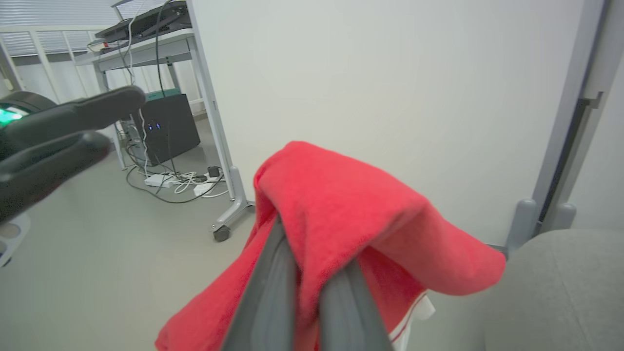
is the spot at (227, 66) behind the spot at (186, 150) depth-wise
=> No
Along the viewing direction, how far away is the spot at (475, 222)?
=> The photo places the spot at (475, 222) at a depth of 26.3 in.
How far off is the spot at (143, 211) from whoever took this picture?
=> From the lens, the spot at (143, 211) is about 49.1 in away.
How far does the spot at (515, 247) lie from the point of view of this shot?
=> The spot at (515, 247) sits 25.0 in from the camera.
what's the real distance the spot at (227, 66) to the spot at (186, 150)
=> The spot at (186, 150) lies at a distance from the spot at (227, 66) of about 65.8 in.
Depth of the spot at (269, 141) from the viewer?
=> Judging by eye, the spot at (269, 141) is 34.0 in from the camera.
